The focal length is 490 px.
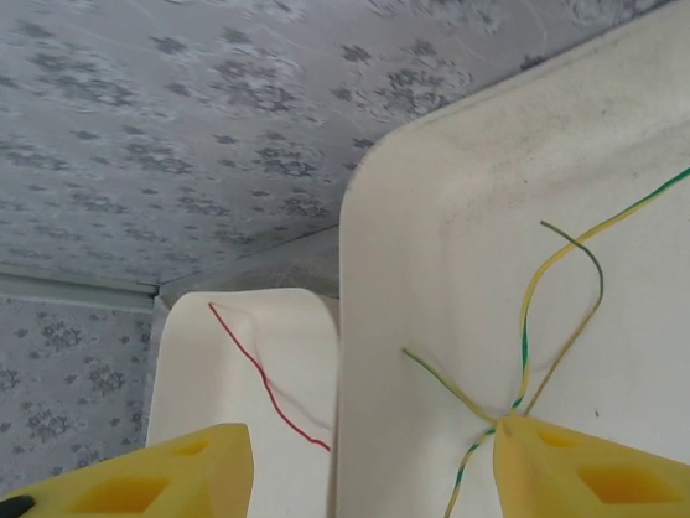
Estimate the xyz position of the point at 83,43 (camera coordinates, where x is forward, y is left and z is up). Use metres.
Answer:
(0.227, 0.120, 0.099)

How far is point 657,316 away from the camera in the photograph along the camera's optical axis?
0.24 m

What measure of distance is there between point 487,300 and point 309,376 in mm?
183

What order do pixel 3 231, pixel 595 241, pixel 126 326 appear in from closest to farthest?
pixel 595 241, pixel 3 231, pixel 126 326

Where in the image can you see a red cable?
[264,377]

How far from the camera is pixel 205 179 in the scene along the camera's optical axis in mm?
368

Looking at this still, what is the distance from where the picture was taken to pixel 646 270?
0.806ft

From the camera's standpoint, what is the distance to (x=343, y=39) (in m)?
0.22

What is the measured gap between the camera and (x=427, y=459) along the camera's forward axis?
1.026ft

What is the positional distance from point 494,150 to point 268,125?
140mm

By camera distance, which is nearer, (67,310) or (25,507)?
(25,507)

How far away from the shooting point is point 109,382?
705mm

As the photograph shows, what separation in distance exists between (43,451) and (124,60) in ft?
1.96

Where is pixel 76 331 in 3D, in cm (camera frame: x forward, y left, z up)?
(68.7, 37.4, -10.1)

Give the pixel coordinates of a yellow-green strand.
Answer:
(523, 333)

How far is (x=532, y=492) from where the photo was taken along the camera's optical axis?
0.07 metres

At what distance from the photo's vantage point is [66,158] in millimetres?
338

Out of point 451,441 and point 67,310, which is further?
point 67,310

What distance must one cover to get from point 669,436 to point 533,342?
0.08 metres
